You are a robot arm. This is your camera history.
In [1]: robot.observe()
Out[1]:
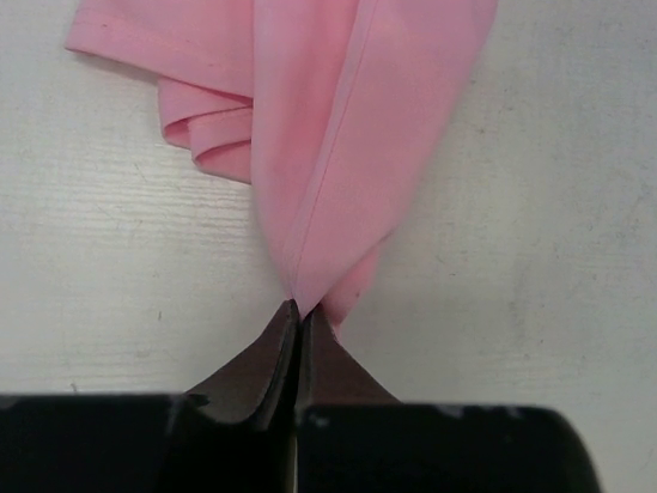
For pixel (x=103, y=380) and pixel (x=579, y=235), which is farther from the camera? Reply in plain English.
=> The more distant is pixel (x=579, y=235).
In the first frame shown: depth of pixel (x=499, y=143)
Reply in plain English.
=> Looks like 24.0 cm.
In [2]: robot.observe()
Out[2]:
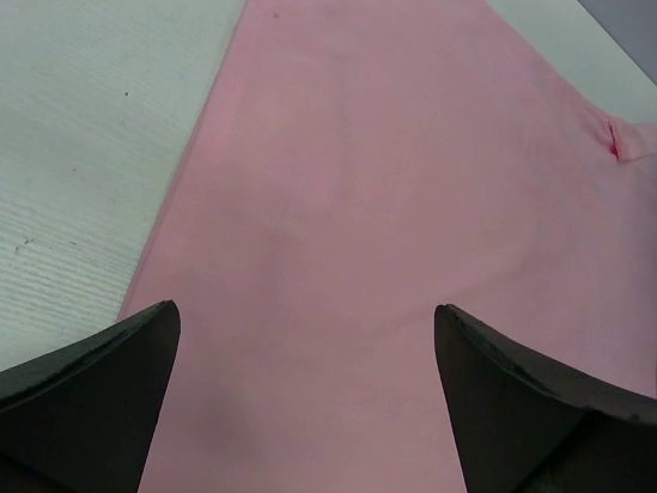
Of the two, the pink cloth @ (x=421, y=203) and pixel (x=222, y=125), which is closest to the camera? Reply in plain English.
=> Pixel (x=222, y=125), by the look of it.
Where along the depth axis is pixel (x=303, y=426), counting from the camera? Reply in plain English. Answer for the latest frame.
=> Looks like 26.4 cm.
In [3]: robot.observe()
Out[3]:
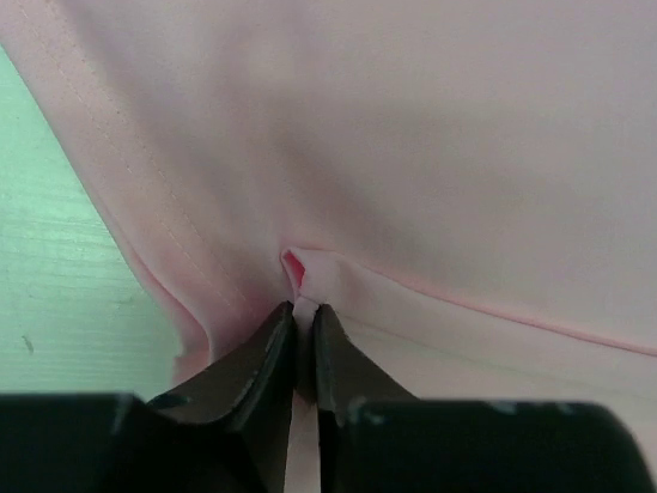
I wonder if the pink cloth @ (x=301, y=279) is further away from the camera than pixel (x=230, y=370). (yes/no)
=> yes
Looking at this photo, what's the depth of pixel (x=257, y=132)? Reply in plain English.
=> About 13.4 cm from the camera.
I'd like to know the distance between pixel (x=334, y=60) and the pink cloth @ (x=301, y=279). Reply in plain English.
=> Estimated: 6.4 cm.
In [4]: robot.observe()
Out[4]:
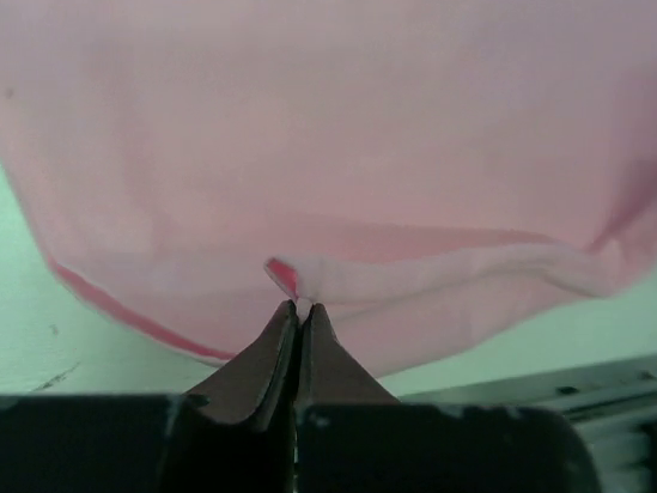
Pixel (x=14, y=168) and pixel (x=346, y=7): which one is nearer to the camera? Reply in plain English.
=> That would be pixel (x=14, y=168).
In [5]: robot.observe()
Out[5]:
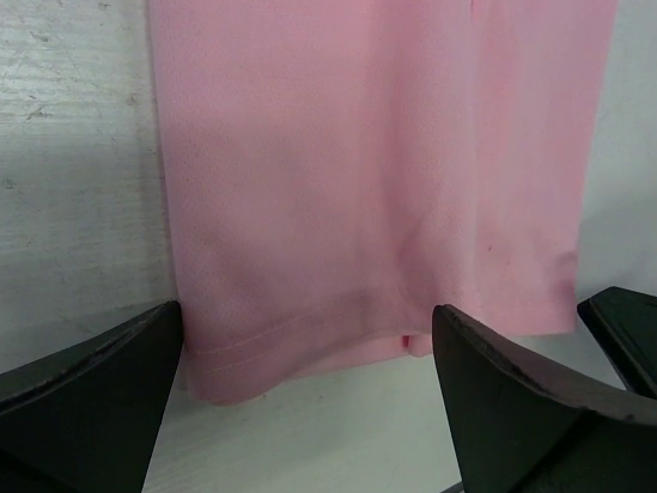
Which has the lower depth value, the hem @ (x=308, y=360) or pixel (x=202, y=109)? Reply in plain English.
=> Pixel (x=202, y=109).
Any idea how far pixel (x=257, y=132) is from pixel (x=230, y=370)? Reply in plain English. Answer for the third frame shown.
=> approx 7.1 cm
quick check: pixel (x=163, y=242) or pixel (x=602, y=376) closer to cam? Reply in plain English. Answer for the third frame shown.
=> Pixel (x=163, y=242) is closer to the camera.
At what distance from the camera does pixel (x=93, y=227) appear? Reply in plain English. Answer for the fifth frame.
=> It's roughly 13.5 cm from the lens.
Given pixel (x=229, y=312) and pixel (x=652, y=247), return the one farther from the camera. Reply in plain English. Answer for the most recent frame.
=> It would be pixel (x=652, y=247).
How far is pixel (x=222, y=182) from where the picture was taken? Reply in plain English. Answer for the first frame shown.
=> Estimated at 21.6 cm.
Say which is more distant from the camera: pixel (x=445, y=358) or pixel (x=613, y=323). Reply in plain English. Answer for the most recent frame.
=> Pixel (x=613, y=323) is further.
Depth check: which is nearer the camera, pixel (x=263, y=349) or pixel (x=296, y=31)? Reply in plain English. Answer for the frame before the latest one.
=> pixel (x=263, y=349)
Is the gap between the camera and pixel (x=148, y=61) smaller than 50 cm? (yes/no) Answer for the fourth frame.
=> yes
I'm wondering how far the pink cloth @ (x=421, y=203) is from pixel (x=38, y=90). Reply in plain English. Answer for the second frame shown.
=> They're about 24.0 cm apart.
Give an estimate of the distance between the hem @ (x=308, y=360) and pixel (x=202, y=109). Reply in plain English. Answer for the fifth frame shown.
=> They're about 9.5 cm apart.
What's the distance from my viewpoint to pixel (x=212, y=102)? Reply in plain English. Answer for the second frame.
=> Somewhere near 26.8 cm.
